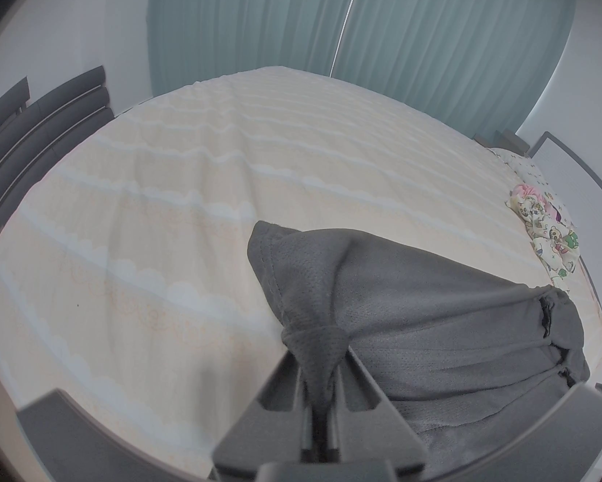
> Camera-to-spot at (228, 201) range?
158 millimetres
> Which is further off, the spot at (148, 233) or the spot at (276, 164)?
The spot at (276, 164)
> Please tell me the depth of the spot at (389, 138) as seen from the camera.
346 millimetres
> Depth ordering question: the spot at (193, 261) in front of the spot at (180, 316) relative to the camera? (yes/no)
No
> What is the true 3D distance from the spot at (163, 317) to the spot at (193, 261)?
42 millimetres
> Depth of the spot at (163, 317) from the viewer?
96 millimetres
